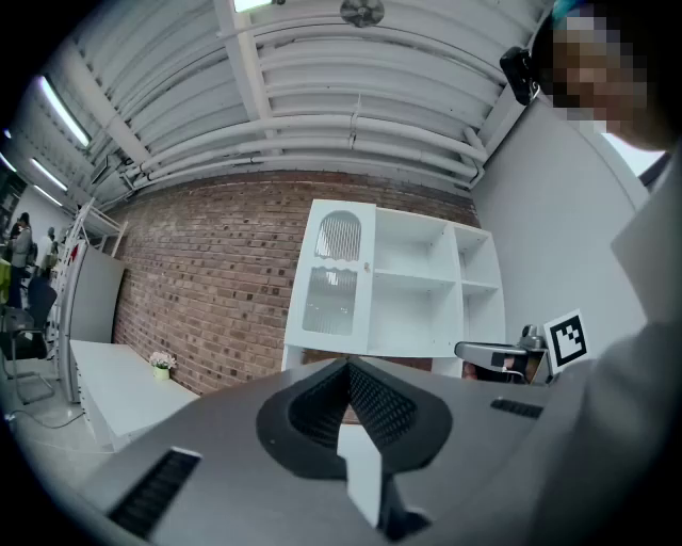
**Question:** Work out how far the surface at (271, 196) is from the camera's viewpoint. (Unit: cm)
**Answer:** 111.5

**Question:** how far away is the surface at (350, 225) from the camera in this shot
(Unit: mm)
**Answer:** 678

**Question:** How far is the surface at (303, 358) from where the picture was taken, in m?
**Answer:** 0.784

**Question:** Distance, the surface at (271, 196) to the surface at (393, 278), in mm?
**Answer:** 1081

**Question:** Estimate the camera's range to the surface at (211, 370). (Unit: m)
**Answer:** 0.735

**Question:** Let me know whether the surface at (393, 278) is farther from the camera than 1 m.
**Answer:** no

